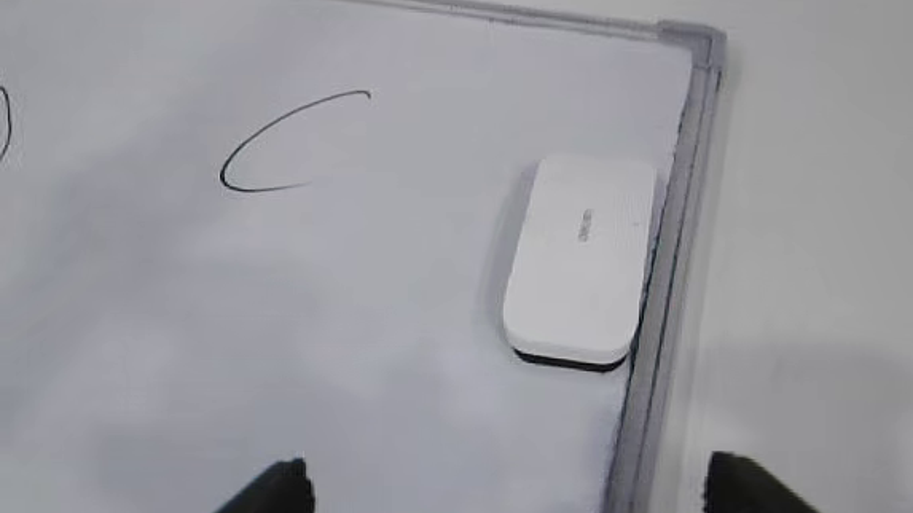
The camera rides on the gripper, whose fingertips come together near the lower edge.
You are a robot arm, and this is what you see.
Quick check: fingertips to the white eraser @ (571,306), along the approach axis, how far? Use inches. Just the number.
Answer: 9.5
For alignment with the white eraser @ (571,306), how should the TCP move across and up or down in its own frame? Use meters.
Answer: right by 0.035, then down by 0.062
